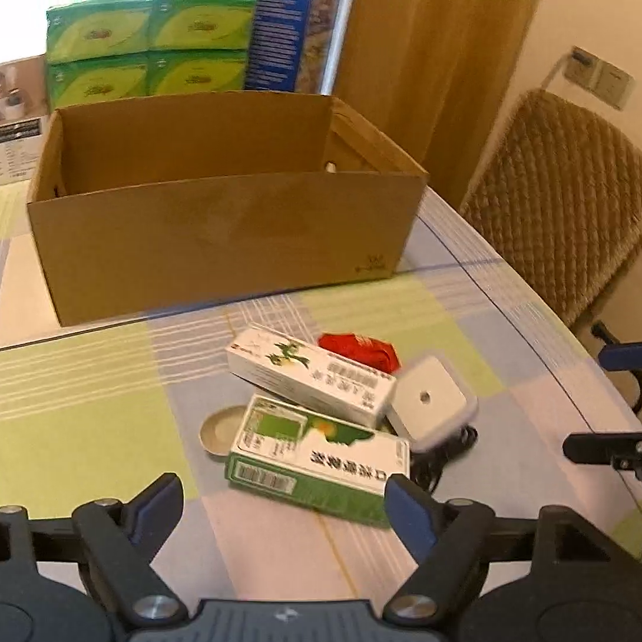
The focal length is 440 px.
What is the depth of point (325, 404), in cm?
30.9
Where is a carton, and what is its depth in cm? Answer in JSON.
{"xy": [197, 198], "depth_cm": 29.7}
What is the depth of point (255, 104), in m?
0.442
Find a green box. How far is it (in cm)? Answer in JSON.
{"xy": [89, 80], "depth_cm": 42.2}
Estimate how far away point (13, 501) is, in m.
0.253
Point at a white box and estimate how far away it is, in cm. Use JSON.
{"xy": [324, 381], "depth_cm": 30.9}
